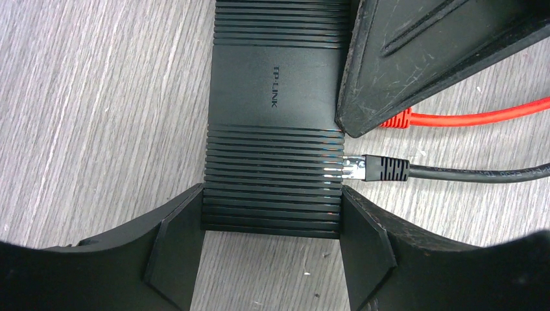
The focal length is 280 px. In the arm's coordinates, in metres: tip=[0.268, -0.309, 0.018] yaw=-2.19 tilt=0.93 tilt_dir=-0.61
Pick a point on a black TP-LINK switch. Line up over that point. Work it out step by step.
Black TP-LINK switch: at (275, 146)
Where the gripper would land: (268, 190)
Error right in the image ~ 0.004 m
Error up in the image ~ 0.022 m
Image right, in the arm's axes = (cos(yaw), sin(yaw)) = (cos(-2.19), sin(-2.19)) = (-0.580, -0.814)
Image up, in the arm's axes = (-sin(yaw), cos(yaw)) = (0.814, -0.580)
Move = error right * image right + error up * image up = 0.004 * (-0.580, -0.814) + 0.022 * (0.814, -0.580) = (0.016, -0.016) m
Target = tip + move = (0.268, -0.309) + (0.016, -0.016) = (0.284, -0.325) m
Length of the move = sqrt(0.016**2 + (-0.016)**2) = 0.023 m
Lined up already (within 0.02 m)? 0.023 >= 0.02, so no
